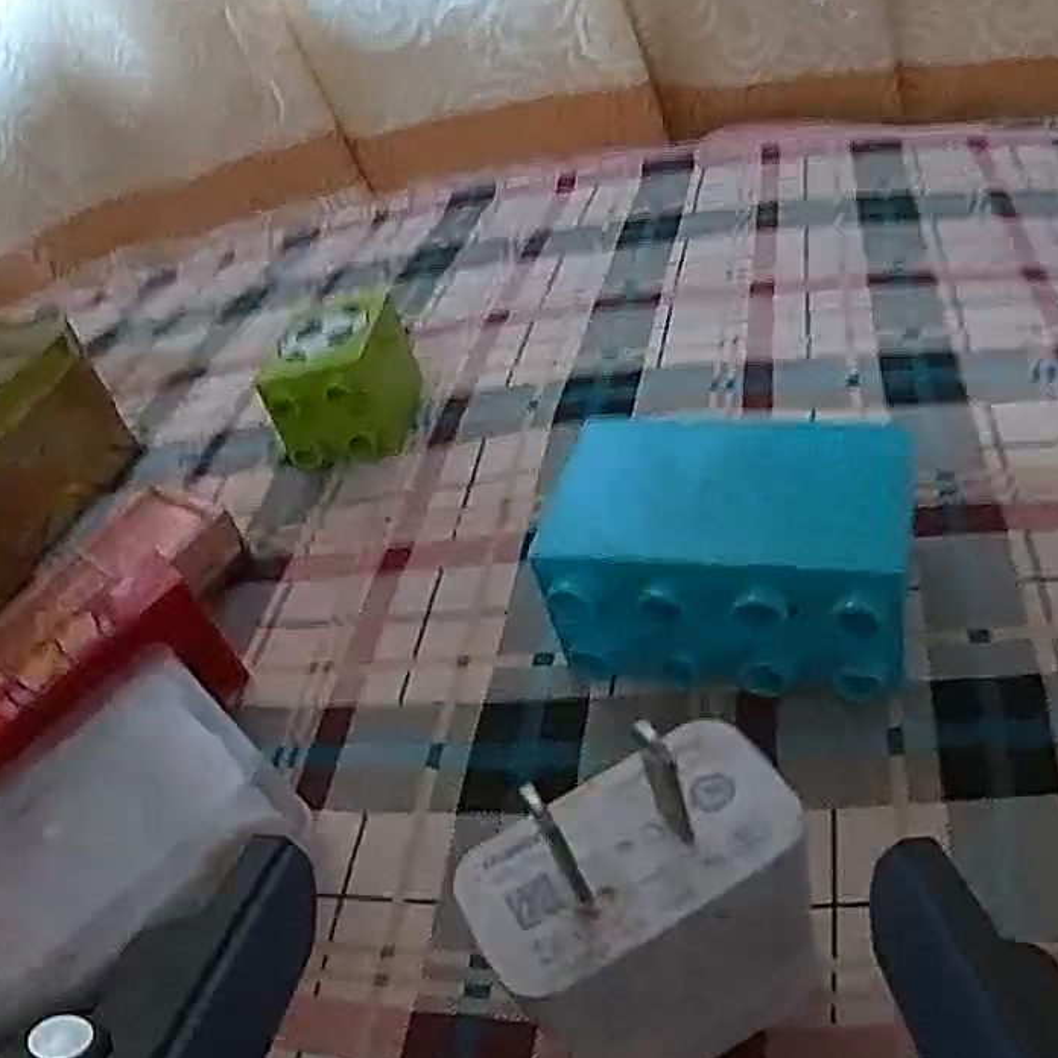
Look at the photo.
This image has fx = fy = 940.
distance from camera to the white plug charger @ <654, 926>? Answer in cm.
9.4 centimetres
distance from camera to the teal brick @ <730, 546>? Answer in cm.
14.8 centimetres
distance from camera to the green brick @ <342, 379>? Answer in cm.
22.8 centimetres
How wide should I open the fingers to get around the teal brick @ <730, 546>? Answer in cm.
6.2 centimetres
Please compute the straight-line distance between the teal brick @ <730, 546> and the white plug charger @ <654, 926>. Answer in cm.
7.1 centimetres
